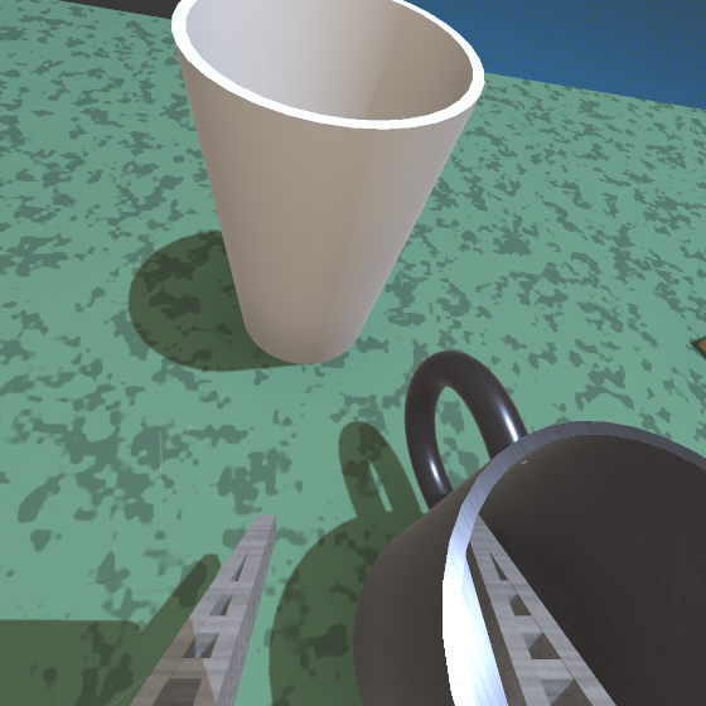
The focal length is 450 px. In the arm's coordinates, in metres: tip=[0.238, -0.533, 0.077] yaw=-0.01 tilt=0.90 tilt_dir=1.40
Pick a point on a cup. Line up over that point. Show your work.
Cup: pixel (317, 173)
Spot straight below the gripper: (333, 562)
Error right in the image: about -0.017 m
Error up in the image: about 0.065 m
Image right, in the arm's axes = (cos(yaw), sin(yaw)) = (cos(-0.01), sin(-0.01)) = (1.000, -0.010)
Image up, in the arm's axes = (-sin(yaw), cos(yaw)) = (0.010, 1.000)
Move = error right * image right + error up * image up = -0.017 * (1.000, -0.010) + 0.065 * (0.010, 1.000) = (-0.016, 0.065) m
Goal = tip + move = (0.238, -0.533) + (-0.016, 0.065) = (0.222, -0.468) m
Distance to move = sqrt((-0.016)^2 + 0.065^2) = 0.067 m
Lined up before the move (within 0.02 m)? 0.067 >= 0.02, so no
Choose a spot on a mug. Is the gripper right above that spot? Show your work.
Mug: pixel (565, 532)
Spot straight below the gripper: (333, 562)
Error right in the image: about 0.066 m
Error up in the image: about 0.006 m
Image right, in the arm's axes = (cos(yaw), sin(yaw)) = (cos(-0.01), sin(-0.01)) = (1.000, -0.010)
Image up, in the arm's axes = (-sin(yaw), cos(yaw)) = (0.010, 1.000)
Move = error right * image right + error up * image up = 0.066 * (1.000, -0.010) + 0.006 * (0.010, 1.000) = (0.066, 0.005) m
Goal = tip + move = (0.238, -0.533) + (0.066, 0.005) = (0.304, -0.528) m
Distance to move = sqrt(0.066^2 + 0.005^2) = 0.066 m
Lined up (within 0.02 m)? 0.066 >= 0.02, so no
